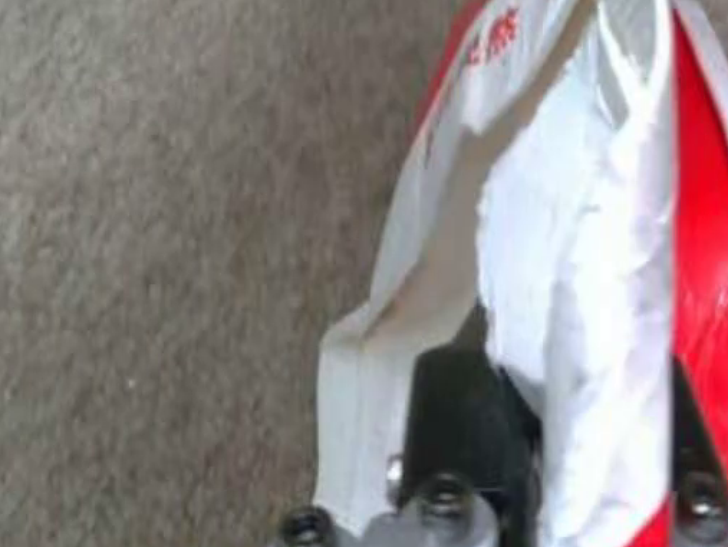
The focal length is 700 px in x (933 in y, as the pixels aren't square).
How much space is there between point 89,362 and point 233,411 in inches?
1.44

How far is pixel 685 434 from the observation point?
0.333 feet

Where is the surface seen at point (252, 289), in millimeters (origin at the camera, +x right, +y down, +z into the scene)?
(-24, 3, 164)

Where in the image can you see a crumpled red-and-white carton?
[603, 234]

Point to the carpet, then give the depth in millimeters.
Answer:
(72,234), 184 millimeters

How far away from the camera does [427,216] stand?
144 mm

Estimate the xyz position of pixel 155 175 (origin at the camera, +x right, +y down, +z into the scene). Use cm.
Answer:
(-5.1, -1.8, 18.6)

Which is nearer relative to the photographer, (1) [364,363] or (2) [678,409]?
(2) [678,409]

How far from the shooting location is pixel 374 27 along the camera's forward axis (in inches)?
7.53

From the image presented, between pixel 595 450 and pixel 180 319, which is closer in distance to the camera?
pixel 595 450

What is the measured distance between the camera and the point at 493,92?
5.33 inches

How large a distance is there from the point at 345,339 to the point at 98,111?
0.096m

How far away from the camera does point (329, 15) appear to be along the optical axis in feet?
0.647

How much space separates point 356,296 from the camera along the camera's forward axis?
6.16 inches

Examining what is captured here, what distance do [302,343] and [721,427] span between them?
0.086m

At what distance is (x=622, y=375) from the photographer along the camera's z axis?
95mm

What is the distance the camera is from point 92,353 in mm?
166

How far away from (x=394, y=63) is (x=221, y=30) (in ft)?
0.169

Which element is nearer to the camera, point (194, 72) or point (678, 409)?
point (678, 409)
